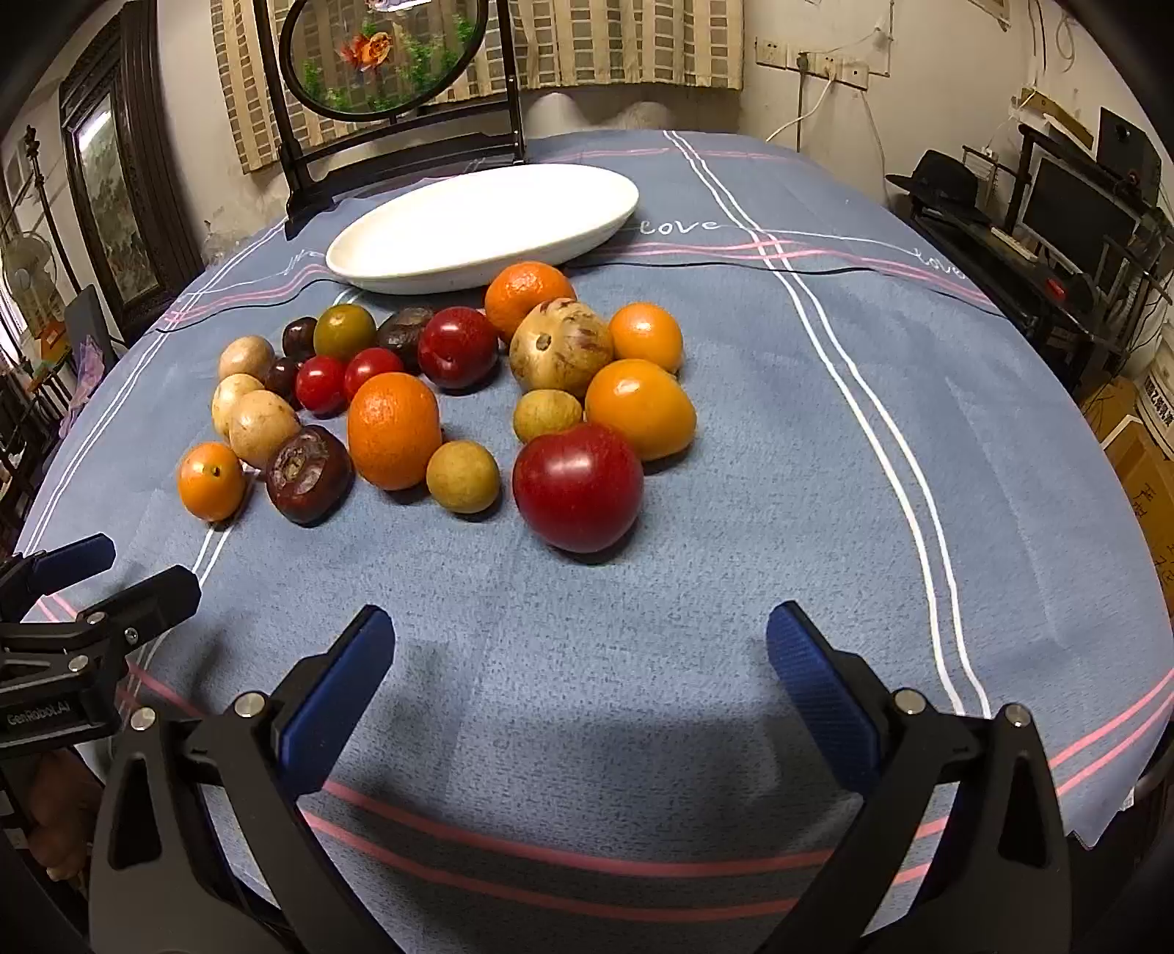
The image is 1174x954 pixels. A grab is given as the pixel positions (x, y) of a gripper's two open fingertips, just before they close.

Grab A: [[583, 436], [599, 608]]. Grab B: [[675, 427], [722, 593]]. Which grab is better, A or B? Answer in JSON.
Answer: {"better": "A", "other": "misses"}

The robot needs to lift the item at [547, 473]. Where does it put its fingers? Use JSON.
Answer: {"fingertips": [[517, 571], [652, 466]]}

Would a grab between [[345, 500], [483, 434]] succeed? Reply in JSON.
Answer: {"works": true}

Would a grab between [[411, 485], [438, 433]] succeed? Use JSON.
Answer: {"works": false, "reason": "too_narrow"}

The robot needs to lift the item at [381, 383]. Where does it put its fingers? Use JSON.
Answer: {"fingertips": [[395, 513], [452, 412]]}

